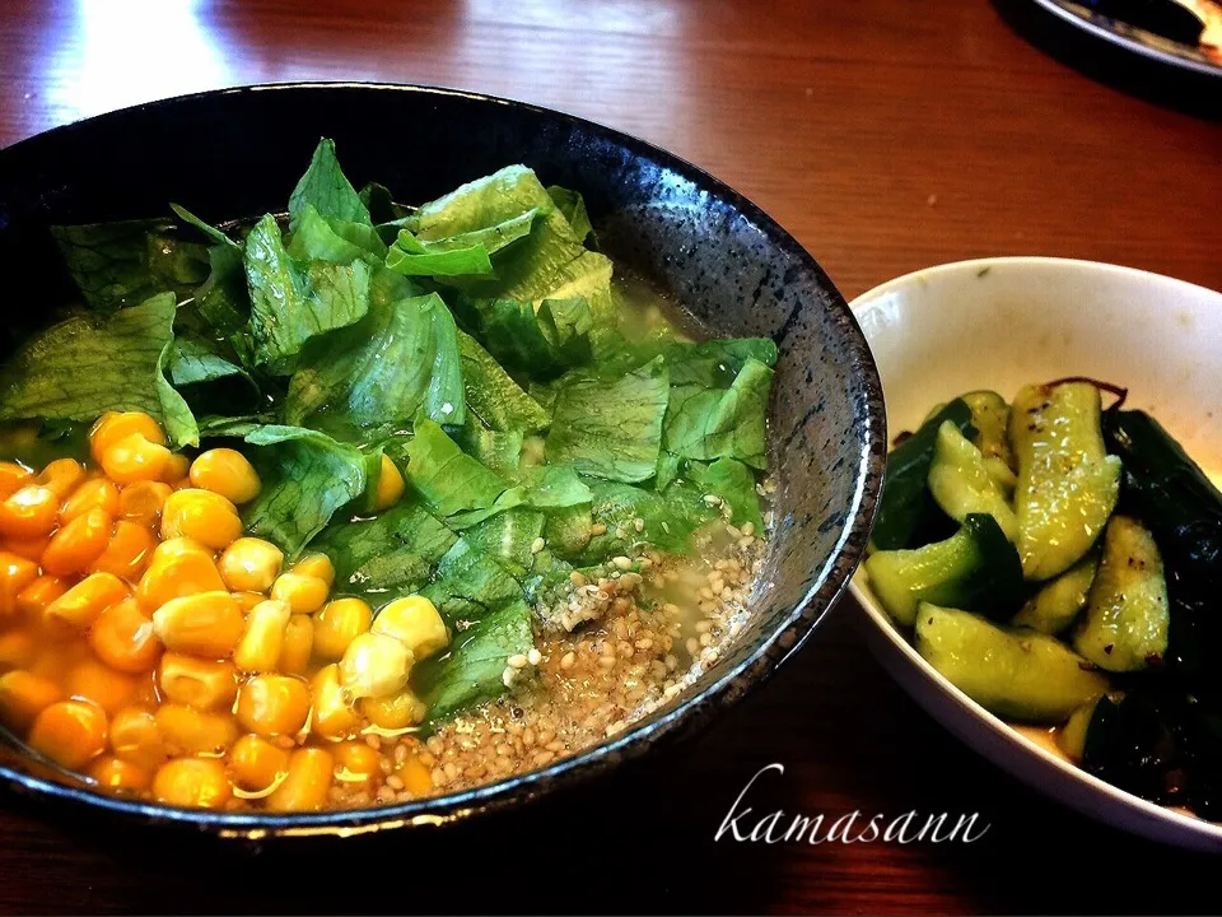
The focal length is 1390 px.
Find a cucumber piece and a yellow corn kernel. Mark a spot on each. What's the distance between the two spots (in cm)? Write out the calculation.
Cucumber piece: at (1060, 476), depth ≈ 22.8 cm
Yellow corn kernel: at (200, 624), depth ≈ 18.1 cm
Gap across the image ≈ 12.9 cm
Depth gap = 22.8 − 18.1 = 4.7 cm
Total distance = √(gap across the image² + depth gap²) = √(12.9² + 4.7²) = 13.7 cm
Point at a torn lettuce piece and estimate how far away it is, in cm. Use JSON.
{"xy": [382, 368], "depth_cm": 20.9}
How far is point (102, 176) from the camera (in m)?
0.22
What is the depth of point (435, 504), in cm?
19.9
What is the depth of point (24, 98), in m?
0.29
